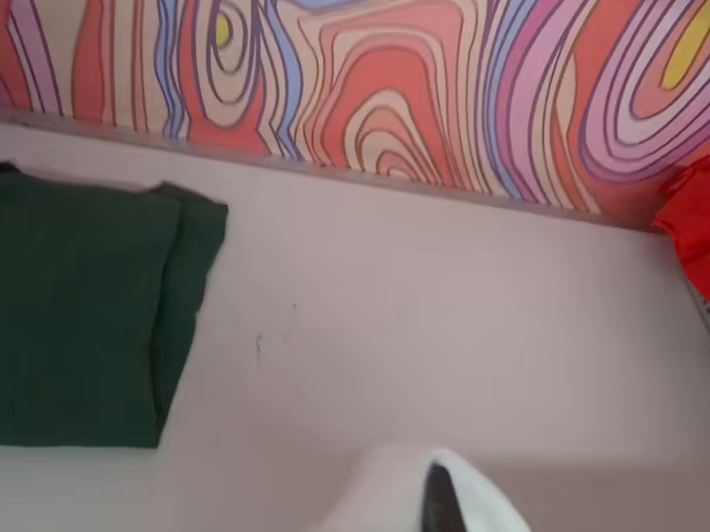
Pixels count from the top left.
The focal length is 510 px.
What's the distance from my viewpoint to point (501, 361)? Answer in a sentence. I'd say 51.3 cm.
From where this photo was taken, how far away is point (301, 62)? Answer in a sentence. The depth is 53.4 cm.
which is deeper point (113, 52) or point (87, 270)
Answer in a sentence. I think point (113, 52).
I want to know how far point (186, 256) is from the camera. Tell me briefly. Depth: 49.8 cm.
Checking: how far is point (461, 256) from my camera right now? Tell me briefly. Depth: 57.8 cm.
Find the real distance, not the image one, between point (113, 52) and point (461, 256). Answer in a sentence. They're about 42.3 cm apart.
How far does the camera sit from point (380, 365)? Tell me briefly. Maybe 49.1 cm.
